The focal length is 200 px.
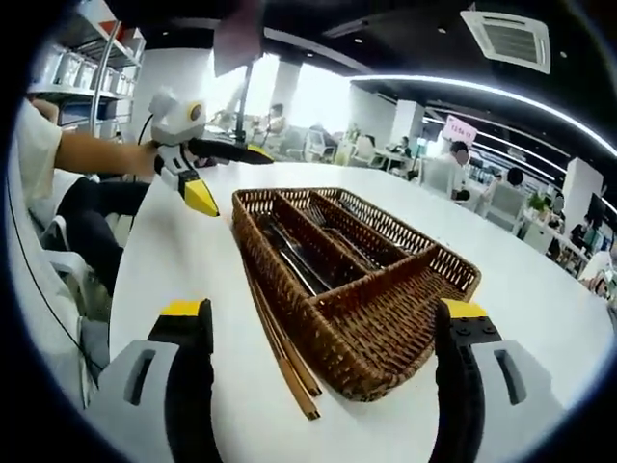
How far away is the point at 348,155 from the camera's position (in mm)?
3296

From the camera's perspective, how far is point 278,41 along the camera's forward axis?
270.2 cm

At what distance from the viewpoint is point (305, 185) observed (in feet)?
2.038

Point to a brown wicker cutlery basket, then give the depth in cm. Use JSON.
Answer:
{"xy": [386, 367], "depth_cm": 13.7}

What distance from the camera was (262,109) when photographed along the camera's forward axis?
308.5 cm

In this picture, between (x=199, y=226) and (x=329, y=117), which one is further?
(x=329, y=117)

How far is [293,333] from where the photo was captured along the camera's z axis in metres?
0.160

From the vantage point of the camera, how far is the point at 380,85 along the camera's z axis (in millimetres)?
3939

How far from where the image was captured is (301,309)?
0.494ft

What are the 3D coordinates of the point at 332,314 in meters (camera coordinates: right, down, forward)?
(0.012, 0.095, 0.180)

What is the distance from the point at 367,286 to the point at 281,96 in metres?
3.827

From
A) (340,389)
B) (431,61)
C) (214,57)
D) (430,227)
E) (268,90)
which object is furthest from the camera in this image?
(268,90)

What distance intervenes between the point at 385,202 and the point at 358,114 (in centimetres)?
423.8

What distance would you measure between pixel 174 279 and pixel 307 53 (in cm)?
435.4

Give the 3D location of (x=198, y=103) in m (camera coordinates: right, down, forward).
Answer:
(-0.159, -0.147, 0.203)

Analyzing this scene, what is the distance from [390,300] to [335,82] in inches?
176.68

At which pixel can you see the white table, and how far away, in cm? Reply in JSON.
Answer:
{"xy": [192, 260], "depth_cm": 22.5}

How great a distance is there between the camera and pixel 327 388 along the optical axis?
0.402ft

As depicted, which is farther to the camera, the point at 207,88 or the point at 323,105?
the point at 323,105
